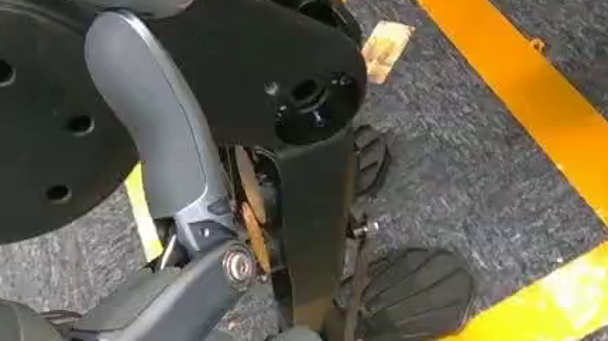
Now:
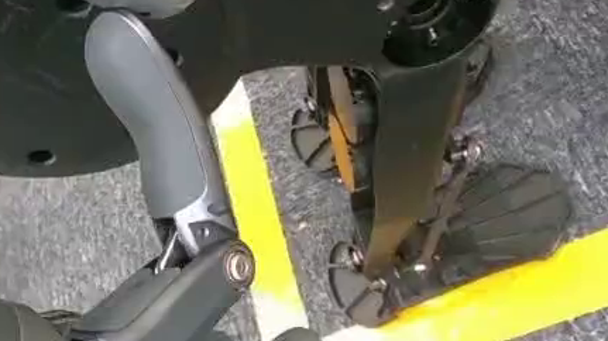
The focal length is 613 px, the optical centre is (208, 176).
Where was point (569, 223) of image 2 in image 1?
[473, 297]
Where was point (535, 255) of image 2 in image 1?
[448, 330]
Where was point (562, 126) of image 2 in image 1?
[456, 210]
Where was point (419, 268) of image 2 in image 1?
out of view
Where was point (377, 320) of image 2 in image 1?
out of view
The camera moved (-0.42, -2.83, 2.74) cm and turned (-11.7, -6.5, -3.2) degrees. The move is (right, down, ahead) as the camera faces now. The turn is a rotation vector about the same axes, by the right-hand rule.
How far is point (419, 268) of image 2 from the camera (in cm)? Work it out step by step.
Same point in image 1: out of view, so can't triangulate
Estimated depth ≈ 56.7 cm
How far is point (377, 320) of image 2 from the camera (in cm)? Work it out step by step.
Same point in image 1: out of view, so can't triangulate
Estimated depth ≈ 62.6 cm
